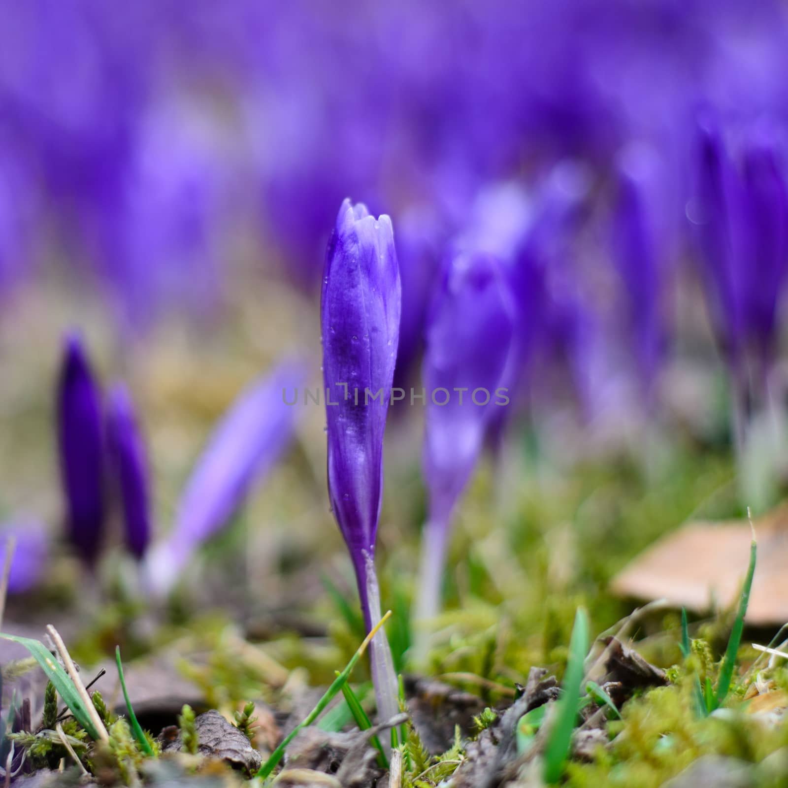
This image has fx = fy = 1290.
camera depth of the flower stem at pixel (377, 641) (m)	0.17
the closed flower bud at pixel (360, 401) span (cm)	7
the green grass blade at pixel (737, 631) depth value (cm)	16
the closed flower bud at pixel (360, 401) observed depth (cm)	16
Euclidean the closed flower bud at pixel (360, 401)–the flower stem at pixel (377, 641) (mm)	31
